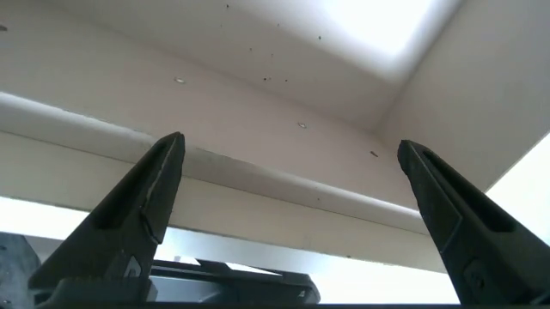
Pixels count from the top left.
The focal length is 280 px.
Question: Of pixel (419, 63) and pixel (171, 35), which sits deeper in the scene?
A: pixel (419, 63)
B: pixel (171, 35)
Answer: A

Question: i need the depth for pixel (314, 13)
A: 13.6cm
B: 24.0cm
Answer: B

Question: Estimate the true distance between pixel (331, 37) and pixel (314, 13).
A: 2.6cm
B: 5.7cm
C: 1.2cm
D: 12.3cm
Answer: A

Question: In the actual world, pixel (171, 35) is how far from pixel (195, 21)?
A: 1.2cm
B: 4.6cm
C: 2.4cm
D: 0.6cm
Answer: C

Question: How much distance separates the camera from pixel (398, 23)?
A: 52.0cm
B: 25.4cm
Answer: B

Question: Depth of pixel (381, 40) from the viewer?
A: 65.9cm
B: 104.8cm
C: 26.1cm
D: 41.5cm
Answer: C

